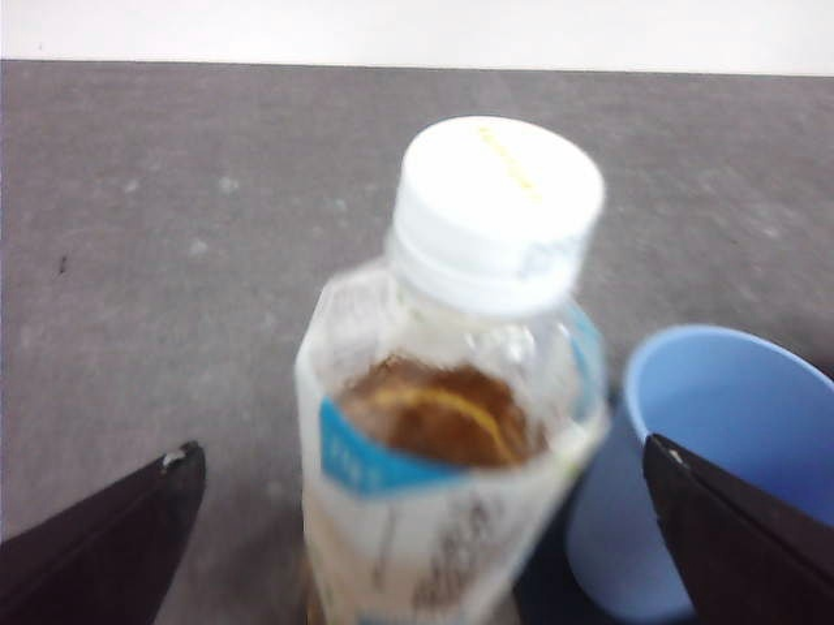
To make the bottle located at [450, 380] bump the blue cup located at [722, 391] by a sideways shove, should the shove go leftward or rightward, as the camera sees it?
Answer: Rightward
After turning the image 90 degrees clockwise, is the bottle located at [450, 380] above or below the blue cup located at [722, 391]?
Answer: Above
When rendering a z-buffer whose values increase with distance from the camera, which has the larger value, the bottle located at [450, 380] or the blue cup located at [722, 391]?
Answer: The blue cup
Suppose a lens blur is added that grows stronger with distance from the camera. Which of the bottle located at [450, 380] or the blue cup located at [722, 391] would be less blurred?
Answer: The bottle
